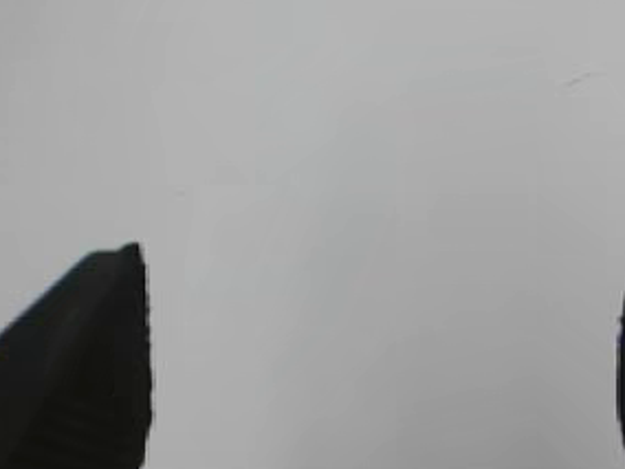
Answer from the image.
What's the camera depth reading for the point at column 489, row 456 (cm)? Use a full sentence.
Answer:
The camera depth at the point at column 489, row 456 is 34.6cm.
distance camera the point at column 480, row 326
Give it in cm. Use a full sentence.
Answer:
From where the picture was taken, the point at column 480, row 326 is about 36.4cm away.
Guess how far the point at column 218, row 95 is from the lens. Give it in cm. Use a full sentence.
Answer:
In camera coordinates, the point at column 218, row 95 has a depth of 40.4cm.
